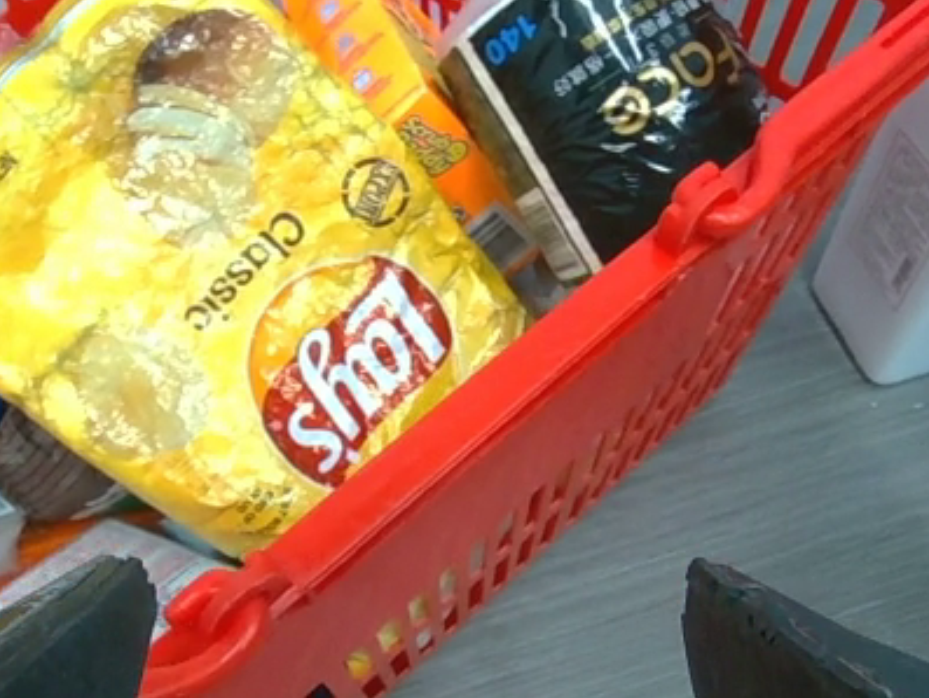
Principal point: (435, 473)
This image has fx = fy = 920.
If the camera's axes are x right, y down, z forward, what are the coordinates of the black packet relative to the camera, in mm?
(61, -133, 303)
